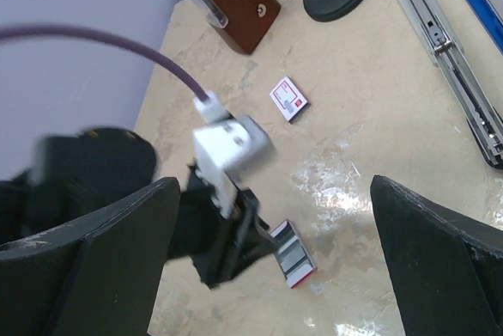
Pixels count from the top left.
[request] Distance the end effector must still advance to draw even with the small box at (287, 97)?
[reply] 11.0in.
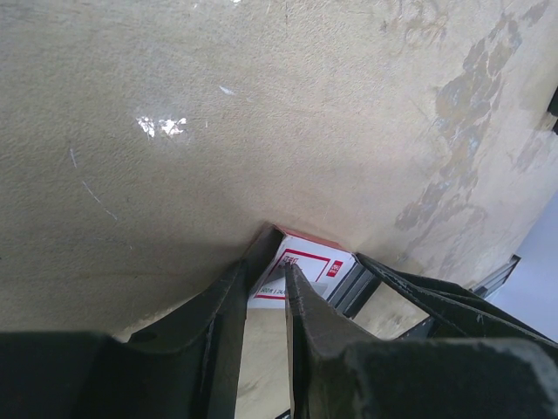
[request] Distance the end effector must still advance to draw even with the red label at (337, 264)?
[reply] 0.9in.
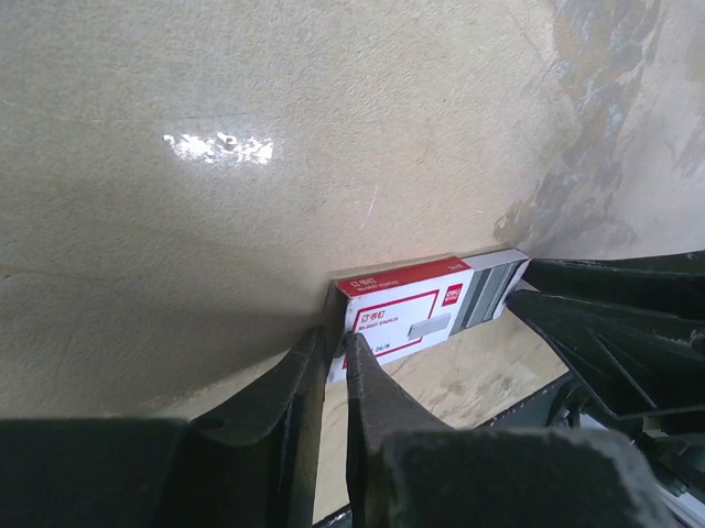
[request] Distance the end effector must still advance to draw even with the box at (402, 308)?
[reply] 0.6in.
